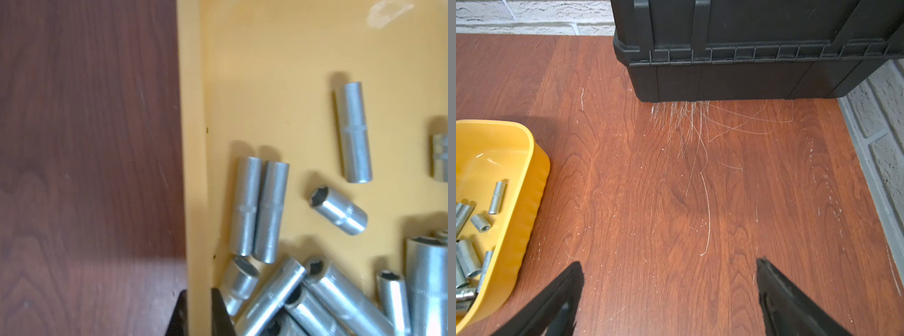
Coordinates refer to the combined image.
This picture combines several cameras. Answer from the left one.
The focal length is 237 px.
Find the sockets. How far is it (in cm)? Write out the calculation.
Position in the image: (340, 295)
Edge pixels: (339, 318), (363, 293)
Apparent size = √((363 - 339)² + (318 - 293)²) = 35 px
Physical size ≈ 1.7 cm
Depth = focal length × physical size / apparent size = 237 × 1.7 / 35 = 11.5 cm
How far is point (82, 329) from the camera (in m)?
0.135
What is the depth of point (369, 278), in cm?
13.1
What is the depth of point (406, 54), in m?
0.128
